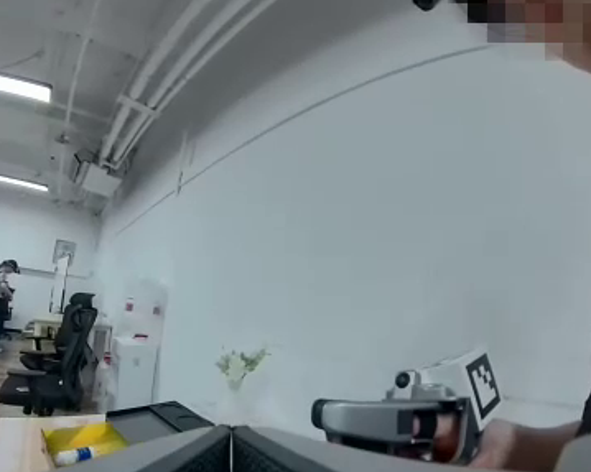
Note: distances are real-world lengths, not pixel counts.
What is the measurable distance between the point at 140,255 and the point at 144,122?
1.325 m

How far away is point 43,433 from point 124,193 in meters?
4.016

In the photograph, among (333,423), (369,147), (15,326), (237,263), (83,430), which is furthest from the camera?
(15,326)

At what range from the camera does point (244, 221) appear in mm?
1373

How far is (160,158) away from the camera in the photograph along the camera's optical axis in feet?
8.557

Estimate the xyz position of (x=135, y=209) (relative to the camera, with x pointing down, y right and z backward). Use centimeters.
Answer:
(-43.3, -195.9, -278.5)

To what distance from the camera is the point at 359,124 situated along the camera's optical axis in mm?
1111

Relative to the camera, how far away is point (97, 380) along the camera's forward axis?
165.5cm

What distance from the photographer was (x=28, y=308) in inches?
118.89

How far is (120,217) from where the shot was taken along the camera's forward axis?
3.216 metres

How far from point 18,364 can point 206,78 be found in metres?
4.233

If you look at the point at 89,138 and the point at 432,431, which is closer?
the point at 432,431

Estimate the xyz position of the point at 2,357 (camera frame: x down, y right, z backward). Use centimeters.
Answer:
(140.7, -394.3, -159.6)

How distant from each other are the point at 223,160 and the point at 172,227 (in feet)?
2.359

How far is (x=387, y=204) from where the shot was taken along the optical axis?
933mm

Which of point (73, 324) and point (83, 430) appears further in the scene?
point (73, 324)

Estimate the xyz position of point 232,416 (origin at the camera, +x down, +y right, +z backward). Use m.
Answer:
(0.593, -0.180, -0.659)

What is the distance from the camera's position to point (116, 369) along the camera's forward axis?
50.60 inches

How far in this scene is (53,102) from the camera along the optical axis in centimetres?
218.6

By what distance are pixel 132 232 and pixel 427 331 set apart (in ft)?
10.110

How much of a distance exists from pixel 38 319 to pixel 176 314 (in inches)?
85.97

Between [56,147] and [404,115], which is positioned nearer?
[404,115]

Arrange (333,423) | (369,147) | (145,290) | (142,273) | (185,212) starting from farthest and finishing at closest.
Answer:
(142,273)
(185,212)
(145,290)
(369,147)
(333,423)
